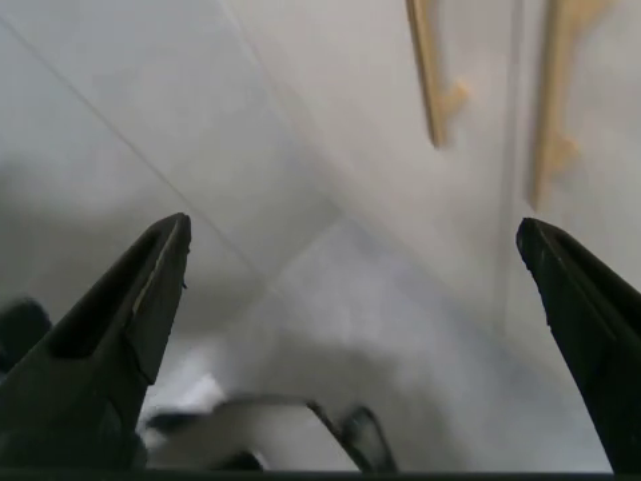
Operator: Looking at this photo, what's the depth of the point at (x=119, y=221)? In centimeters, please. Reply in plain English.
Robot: The point at (x=119, y=221) is at a depth of 65.8 cm.
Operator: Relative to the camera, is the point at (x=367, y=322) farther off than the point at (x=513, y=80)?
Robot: Yes.
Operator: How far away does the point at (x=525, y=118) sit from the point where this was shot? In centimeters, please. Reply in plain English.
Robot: As far as I can tell, the point at (x=525, y=118) is 21.4 cm from the camera.
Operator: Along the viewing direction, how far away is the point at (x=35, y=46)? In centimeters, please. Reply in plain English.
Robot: Seen from the camera, the point at (x=35, y=46) lies at a depth of 45.6 cm.
